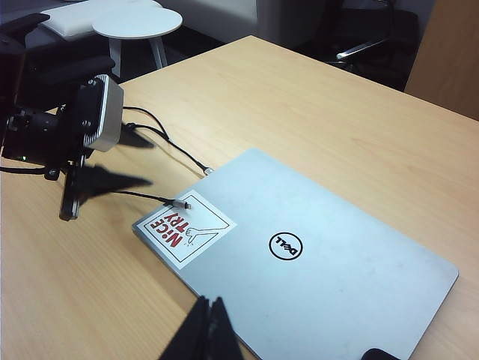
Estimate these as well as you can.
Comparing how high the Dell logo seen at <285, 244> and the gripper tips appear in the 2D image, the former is higher.
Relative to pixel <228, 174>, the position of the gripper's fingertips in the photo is lower.
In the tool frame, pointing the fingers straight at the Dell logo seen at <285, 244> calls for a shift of 5.4 cm to the right and 19.9 cm down.
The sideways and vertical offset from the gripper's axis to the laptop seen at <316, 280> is 8.5 cm to the right and 20.9 cm down.
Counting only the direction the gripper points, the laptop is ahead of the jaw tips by 20.0 cm.
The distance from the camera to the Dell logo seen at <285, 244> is 40.9 cm.
